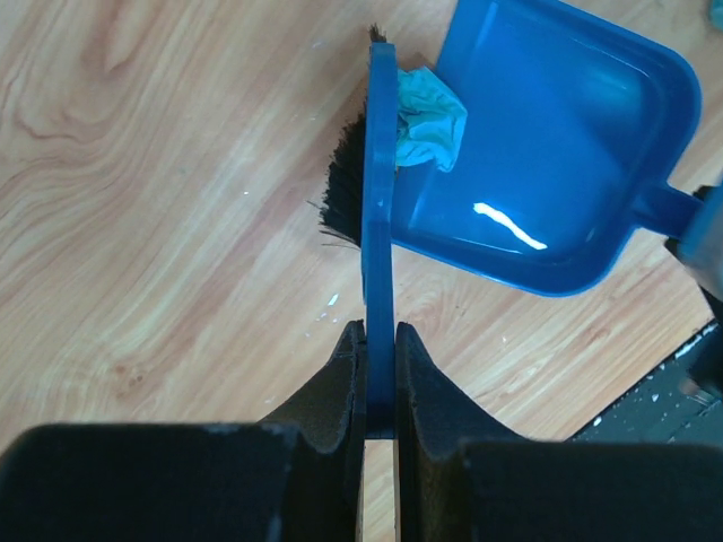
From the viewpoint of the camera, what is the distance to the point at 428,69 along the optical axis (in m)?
0.21

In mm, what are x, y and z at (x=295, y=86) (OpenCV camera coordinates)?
(-29, -82, 218)

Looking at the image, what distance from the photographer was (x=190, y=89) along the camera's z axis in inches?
8.45

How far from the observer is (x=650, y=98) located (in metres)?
0.22

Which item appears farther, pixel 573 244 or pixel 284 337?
pixel 284 337

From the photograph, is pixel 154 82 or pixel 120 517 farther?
pixel 154 82

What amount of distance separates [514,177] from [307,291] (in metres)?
0.12

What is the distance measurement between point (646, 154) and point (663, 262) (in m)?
0.09

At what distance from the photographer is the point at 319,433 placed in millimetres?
71

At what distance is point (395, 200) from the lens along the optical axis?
0.24m

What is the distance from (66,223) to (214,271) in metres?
0.07

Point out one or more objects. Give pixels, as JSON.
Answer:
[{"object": "brush", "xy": [381, 169]}]

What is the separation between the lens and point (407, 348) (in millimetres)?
119

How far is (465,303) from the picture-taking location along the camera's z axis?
0.28m

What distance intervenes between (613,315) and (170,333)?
0.868 feet

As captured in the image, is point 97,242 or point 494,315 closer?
point 97,242

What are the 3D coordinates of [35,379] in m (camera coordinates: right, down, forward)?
(-0.179, 0.060, 0.275)

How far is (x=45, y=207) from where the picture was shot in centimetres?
23.2
